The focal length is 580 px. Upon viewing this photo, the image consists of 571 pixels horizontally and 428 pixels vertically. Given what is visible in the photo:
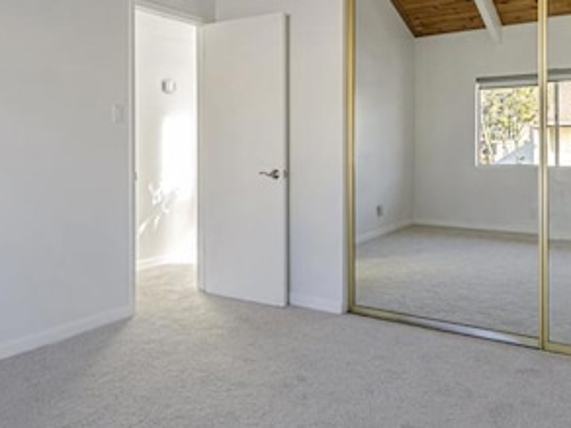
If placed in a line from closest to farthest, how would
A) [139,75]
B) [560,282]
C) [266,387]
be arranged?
[266,387]
[560,282]
[139,75]

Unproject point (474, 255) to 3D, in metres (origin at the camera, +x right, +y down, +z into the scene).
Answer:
(1.20, 0.24, 3.75)

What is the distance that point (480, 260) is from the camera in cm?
373

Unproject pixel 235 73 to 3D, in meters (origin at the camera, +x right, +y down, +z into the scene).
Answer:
(-0.37, -1.05, 4.18)

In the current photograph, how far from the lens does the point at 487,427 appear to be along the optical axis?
248cm

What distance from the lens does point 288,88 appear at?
404 centimetres

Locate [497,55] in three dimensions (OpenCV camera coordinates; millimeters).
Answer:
(1289, -970, 3428)

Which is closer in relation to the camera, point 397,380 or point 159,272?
point 397,380

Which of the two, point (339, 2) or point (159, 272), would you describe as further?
point (159, 272)

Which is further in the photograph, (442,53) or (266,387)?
(442,53)

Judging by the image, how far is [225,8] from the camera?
4285 millimetres

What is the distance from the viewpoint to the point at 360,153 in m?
3.93

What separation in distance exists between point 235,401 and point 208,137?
224 cm

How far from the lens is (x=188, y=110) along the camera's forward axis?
18.8 ft

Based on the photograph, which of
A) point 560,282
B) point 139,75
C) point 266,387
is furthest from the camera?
point 139,75

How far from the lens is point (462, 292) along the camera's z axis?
148 inches

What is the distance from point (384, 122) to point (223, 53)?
1.31m

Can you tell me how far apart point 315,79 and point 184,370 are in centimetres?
204

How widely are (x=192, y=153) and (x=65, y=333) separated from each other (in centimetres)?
267

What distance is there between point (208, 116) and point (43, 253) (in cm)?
159

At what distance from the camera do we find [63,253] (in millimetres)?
3532

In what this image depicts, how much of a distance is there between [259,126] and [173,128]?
5.65 feet

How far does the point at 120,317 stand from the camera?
153 inches
